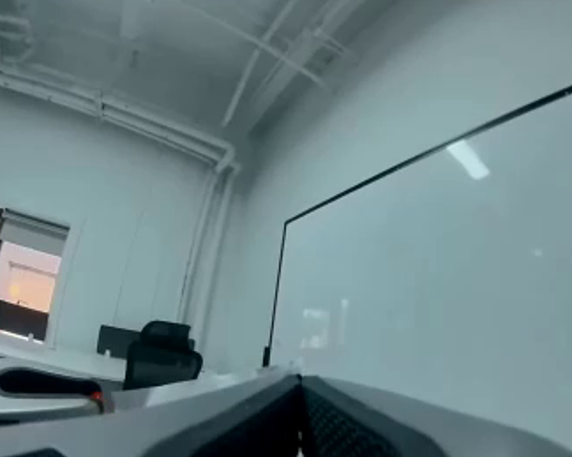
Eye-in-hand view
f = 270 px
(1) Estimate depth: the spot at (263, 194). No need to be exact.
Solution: I'd say 2.55 meters.
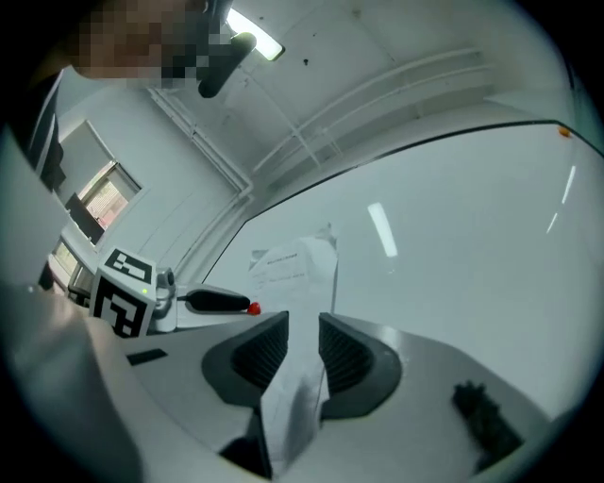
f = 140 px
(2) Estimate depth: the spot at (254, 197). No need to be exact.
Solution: I'd say 2.46 meters.
